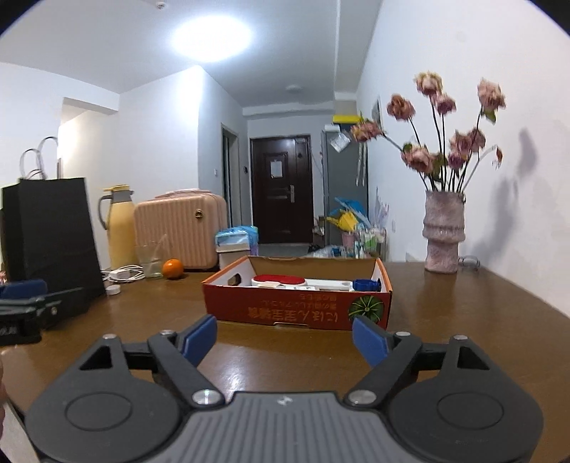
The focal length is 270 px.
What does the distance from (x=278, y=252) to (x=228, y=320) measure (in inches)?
166.28

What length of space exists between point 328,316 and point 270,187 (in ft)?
15.702

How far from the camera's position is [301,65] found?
2782 millimetres

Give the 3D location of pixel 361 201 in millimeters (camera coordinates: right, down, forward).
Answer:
(933, -686, 3140)

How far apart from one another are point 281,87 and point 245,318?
13.527 ft

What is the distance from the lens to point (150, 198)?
293.8cm

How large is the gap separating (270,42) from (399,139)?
73.90 inches

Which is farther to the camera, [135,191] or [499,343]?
[135,191]

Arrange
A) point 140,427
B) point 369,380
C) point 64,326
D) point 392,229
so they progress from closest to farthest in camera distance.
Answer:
point 140,427
point 369,380
point 64,326
point 392,229

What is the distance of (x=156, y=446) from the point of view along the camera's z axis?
0.036 metres

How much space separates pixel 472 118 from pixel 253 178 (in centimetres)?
460.5

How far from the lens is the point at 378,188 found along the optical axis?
249.8 cm

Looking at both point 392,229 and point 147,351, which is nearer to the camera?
point 147,351

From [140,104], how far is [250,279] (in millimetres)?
3479

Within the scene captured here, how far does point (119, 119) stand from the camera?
2.777 m

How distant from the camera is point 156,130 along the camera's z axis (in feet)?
9.038

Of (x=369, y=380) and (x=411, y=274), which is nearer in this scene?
(x=369, y=380)

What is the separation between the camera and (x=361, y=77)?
2.712 metres

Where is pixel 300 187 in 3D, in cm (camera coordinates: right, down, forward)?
(26.9, -131.8, 489.8)

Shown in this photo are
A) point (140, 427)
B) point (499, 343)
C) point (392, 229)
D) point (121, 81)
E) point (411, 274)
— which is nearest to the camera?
point (140, 427)

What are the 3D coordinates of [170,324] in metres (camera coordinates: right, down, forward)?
(-0.214, 0.126, 0.448)

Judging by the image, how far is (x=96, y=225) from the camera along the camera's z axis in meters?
3.120

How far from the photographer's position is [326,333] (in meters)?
0.411
